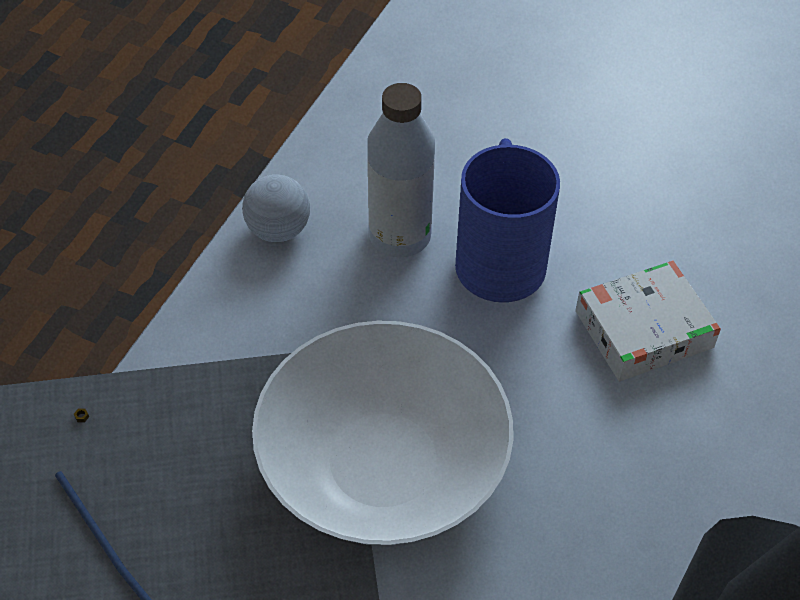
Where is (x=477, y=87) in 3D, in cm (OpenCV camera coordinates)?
(7.3, -20.0, 120.7)

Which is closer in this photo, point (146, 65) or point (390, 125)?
point (390, 125)

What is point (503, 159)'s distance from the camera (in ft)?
3.359

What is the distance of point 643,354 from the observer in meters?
0.989

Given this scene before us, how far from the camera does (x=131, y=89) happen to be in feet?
8.346

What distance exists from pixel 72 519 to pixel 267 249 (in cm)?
28.5

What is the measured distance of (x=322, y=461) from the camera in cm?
95.3

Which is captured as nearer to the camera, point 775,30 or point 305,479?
point 305,479

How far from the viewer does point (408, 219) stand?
3.422 feet

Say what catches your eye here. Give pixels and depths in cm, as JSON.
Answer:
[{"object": "mug", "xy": [500, 240], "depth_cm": 99.1}, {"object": "ball", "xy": [276, 208], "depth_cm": 104.7}]

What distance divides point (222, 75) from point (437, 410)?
1726 mm

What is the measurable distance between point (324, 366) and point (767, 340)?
1.178ft

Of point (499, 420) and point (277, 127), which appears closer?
point (499, 420)

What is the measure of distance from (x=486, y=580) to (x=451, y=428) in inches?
4.76

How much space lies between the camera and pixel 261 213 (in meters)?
1.049

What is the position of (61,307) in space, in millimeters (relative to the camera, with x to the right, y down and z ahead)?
(-586, 13, 2215)

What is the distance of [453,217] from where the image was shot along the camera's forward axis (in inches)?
43.64

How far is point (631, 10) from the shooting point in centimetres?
127.6
